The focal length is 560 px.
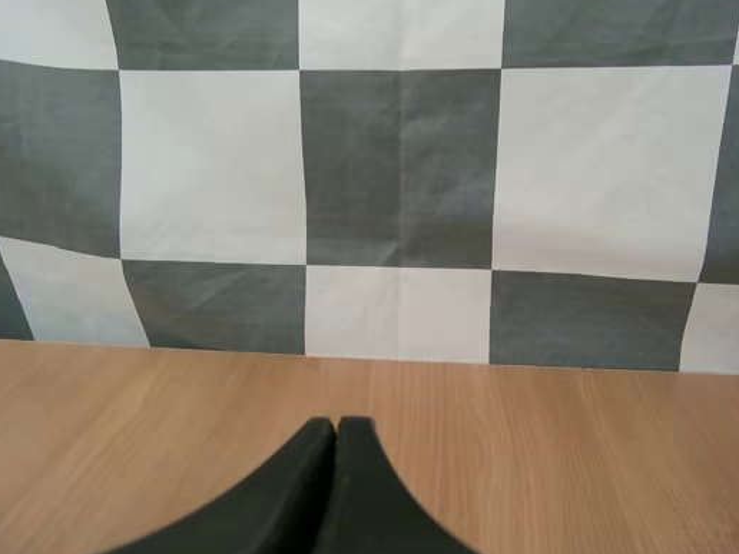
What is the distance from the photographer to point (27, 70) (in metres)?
0.479

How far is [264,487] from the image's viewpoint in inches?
3.21

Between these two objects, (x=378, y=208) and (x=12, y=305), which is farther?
(x=12, y=305)

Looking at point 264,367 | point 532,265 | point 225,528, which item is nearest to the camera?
point 225,528

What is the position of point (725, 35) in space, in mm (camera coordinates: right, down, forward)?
(246, -168, 370)

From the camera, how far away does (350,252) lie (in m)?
0.475

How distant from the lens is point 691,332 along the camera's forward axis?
0.435 metres

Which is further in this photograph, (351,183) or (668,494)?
(351,183)

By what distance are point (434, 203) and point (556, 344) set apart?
157 millimetres

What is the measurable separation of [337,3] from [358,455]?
1.345ft

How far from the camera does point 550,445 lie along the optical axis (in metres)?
0.371

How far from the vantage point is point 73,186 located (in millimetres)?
496

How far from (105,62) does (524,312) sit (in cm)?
40.5

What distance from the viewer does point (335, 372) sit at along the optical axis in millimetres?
465

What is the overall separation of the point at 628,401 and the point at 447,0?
33.3cm

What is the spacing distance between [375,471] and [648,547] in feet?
0.911

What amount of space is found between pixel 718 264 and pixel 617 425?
0.150m

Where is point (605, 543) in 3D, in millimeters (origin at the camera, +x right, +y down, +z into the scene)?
(130, 147, 294)

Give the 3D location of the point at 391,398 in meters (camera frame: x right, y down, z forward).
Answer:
(0.018, 0.095, 0.430)

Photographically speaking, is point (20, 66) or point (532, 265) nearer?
point (532, 265)

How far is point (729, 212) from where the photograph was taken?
1.306ft

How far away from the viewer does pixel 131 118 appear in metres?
0.478

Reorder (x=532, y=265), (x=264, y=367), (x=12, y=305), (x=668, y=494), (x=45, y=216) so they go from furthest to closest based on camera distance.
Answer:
(x=12, y=305)
(x=45, y=216)
(x=264, y=367)
(x=532, y=265)
(x=668, y=494)
